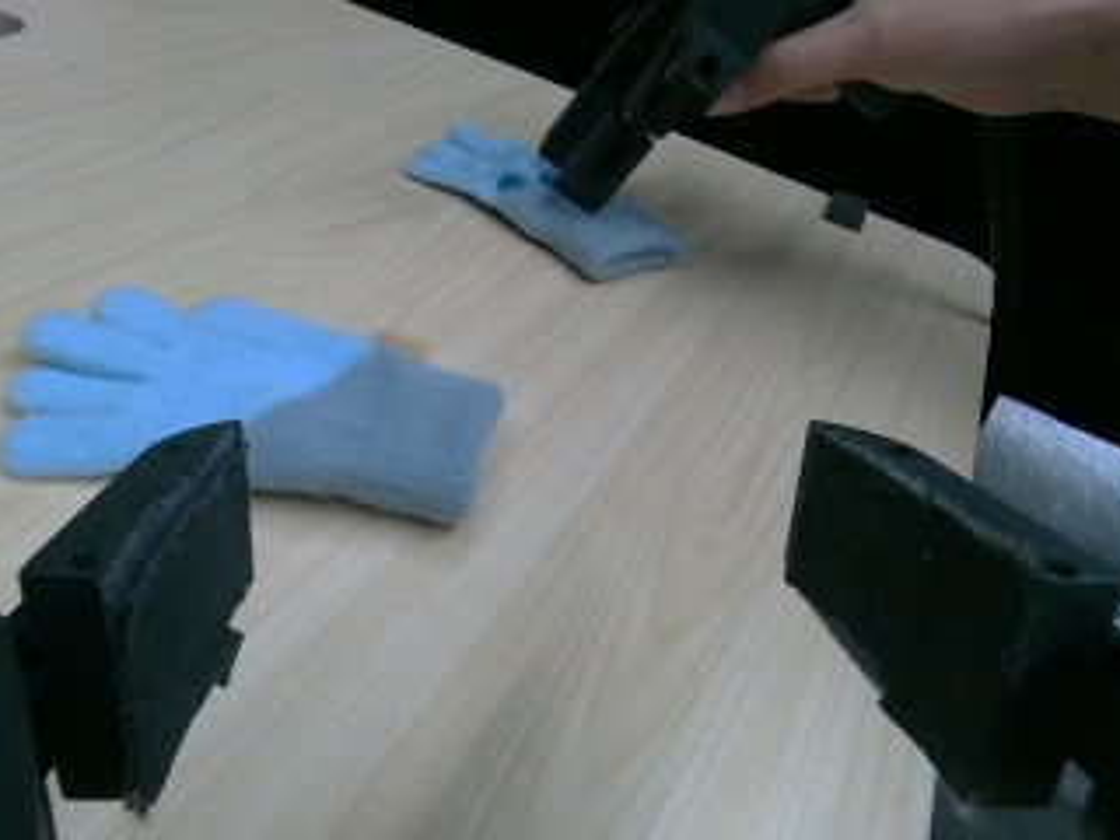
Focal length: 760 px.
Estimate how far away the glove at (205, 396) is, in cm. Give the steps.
True size ≈ 13.3 cm
Endpoints: (19, 376), (493, 427)
Size in the image = √((493 − 19)² + (427 − 376)²) = 477 px
Distance from the camera = focal length × true size / size in the image = 760 × 13.3 / 477 = 21.2 cm
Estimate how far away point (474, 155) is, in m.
0.37
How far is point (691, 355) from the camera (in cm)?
29.1
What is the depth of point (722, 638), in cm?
19.6
